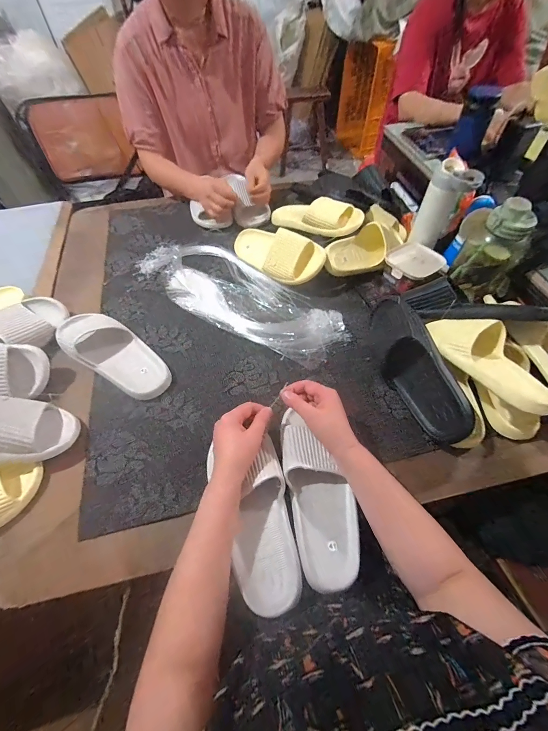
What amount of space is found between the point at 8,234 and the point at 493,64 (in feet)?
5.200

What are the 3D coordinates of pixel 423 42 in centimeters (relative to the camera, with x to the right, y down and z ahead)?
(49.3, -106.7, 104.9)

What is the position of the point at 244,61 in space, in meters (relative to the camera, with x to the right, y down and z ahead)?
(-0.081, -0.826, 0.865)

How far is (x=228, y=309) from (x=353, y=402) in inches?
13.04

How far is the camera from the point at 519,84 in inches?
40.48

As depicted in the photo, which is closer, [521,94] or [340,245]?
[340,245]

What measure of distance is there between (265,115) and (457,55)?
688 mm

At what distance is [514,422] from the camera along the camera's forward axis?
52.6 centimetres

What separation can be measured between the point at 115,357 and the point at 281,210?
1.776 ft

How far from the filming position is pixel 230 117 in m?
0.929

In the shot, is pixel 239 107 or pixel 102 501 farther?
pixel 239 107

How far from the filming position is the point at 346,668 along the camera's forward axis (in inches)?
10.24

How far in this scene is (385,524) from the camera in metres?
0.424

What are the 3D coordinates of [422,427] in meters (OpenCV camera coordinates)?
(0.249, 0.105, 0.533)

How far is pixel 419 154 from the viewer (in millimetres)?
907

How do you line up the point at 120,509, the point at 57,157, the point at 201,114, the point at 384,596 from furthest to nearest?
the point at 57,157 > the point at 201,114 > the point at 120,509 > the point at 384,596

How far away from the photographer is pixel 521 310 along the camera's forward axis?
543 millimetres

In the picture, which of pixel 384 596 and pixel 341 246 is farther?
pixel 341 246

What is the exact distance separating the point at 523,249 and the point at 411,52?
979 millimetres

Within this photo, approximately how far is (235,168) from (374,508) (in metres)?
1.031

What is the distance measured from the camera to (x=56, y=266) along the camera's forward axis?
81.0 cm

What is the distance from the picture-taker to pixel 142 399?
1.907ft

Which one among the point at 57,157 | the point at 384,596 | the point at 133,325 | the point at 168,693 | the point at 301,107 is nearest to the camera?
the point at 168,693
